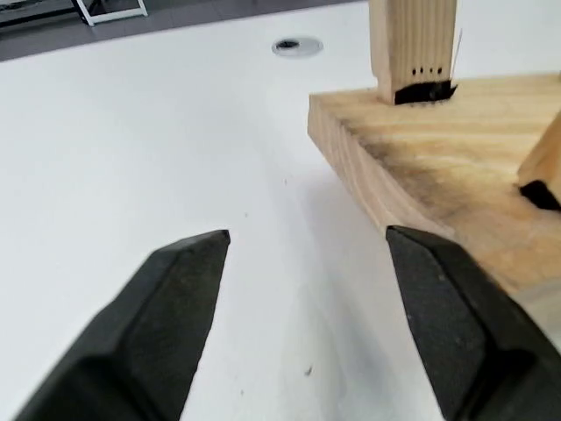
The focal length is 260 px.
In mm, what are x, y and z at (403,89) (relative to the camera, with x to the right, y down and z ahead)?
(61, -75, 148)

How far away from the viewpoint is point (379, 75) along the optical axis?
0.497 ft

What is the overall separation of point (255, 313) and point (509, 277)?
0.118 metres

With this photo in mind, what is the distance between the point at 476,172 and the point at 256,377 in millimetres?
133

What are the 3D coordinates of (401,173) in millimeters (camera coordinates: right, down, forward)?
(43, -20, 105)

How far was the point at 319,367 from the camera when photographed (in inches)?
5.21

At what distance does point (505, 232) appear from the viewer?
8.1 centimetres

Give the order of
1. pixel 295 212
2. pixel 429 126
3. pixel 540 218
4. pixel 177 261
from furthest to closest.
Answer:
pixel 295 212 > pixel 429 126 > pixel 540 218 > pixel 177 261

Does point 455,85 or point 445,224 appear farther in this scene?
point 455,85

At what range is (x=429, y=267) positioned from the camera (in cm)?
6.8

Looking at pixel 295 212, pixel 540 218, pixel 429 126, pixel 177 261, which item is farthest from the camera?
pixel 295 212

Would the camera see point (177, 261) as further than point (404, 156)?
No

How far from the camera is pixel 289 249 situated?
17.4 centimetres

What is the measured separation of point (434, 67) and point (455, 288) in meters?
0.139

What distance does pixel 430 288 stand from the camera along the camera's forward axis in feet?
0.223

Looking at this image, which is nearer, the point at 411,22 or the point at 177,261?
the point at 177,261

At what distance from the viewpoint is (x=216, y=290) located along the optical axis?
89 mm

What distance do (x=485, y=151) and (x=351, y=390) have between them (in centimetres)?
12.4

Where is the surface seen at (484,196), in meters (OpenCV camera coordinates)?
(0.068, -0.010, 0.096)

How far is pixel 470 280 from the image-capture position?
6.0cm

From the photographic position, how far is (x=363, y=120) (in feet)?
0.451

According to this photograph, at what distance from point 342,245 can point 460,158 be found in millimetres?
84
